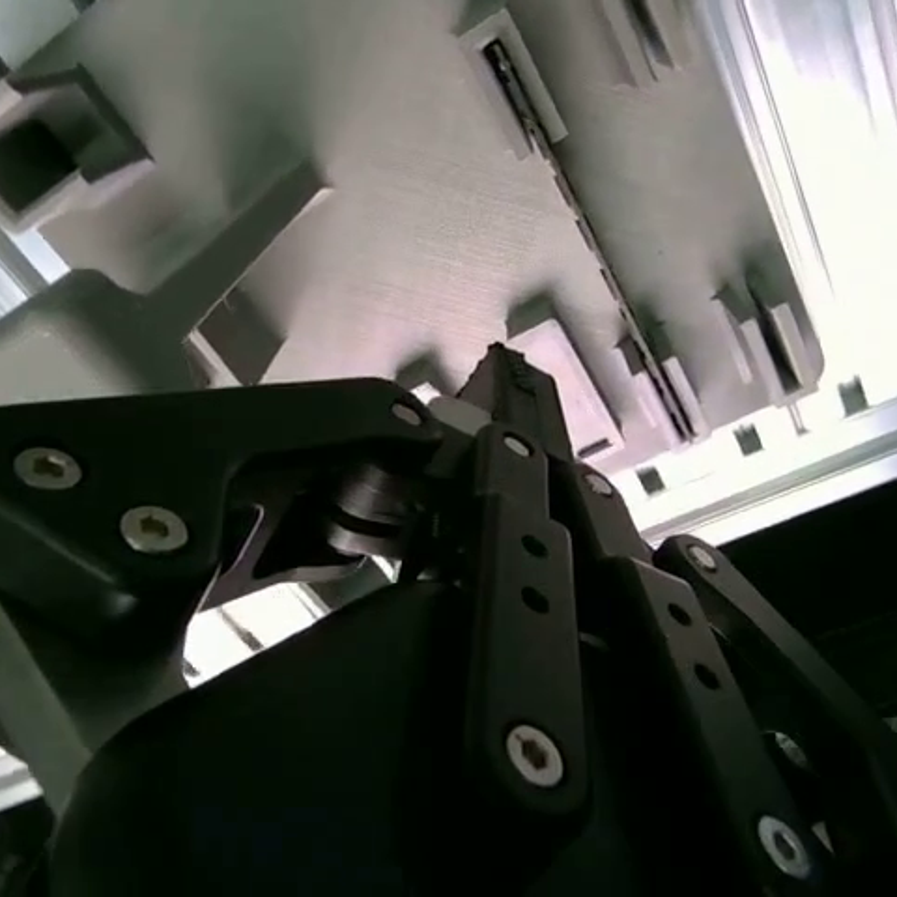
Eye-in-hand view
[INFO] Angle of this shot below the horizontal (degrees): 57°
